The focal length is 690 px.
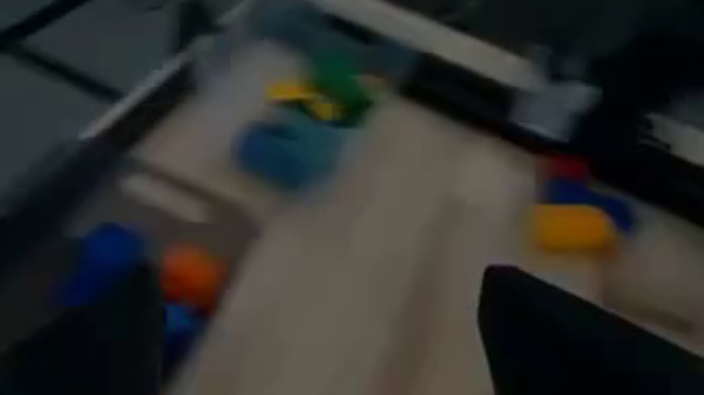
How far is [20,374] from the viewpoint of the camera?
0.07 m

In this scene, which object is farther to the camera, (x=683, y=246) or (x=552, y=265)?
(x=683, y=246)

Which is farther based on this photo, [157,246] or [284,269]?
[284,269]

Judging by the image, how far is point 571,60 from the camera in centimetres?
78.7

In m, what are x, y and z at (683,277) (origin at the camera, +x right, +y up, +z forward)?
(0.282, -0.069, 0.626)

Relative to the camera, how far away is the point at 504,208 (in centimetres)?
62.5

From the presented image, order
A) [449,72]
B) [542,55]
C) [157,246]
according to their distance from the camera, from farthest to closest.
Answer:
[542,55]
[449,72]
[157,246]

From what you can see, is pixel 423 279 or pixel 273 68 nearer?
pixel 423 279

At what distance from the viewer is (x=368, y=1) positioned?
0.85 metres

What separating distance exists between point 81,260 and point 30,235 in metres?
0.04

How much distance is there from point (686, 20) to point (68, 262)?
521 mm

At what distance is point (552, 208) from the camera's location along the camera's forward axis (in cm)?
60.7

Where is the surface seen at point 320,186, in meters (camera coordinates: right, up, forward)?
(-0.028, 0.009, 0.575)

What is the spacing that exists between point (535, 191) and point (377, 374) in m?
0.28

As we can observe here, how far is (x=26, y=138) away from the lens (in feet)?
5.52

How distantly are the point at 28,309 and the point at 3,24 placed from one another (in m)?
1.93

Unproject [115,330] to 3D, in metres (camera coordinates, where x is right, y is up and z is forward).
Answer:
(-0.028, -0.016, 0.078)

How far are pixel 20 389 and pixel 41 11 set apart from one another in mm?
2358

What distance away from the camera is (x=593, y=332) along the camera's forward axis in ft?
0.28

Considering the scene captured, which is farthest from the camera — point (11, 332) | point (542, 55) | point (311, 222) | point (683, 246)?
point (542, 55)

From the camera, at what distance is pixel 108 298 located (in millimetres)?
87

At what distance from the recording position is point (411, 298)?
514 millimetres

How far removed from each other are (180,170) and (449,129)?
28.0cm
